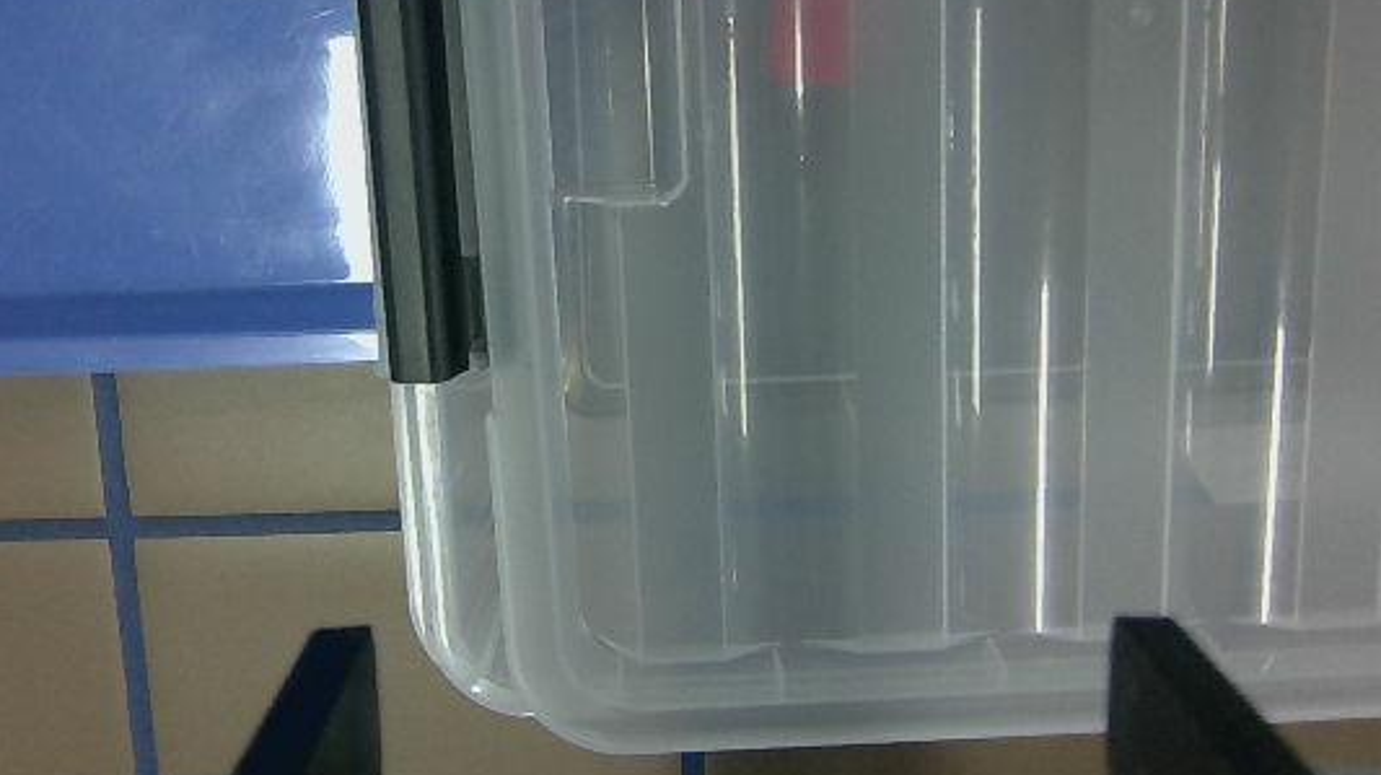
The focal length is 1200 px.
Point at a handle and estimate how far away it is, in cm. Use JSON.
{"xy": [400, 6], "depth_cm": 29.0}
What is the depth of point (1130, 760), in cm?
14.0
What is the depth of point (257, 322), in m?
0.468
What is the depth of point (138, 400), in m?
0.493
